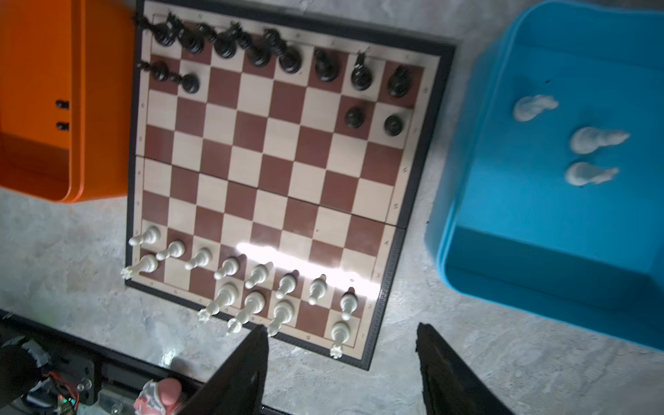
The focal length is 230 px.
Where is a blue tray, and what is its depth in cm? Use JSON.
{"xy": [545, 247], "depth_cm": 20.6}
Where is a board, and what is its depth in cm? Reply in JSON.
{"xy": [257, 180], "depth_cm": 22.2}
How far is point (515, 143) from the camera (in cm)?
19.8
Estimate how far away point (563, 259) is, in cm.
20.5
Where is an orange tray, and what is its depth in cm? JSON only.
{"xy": [65, 40], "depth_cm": 18.4}
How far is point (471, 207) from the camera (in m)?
0.21
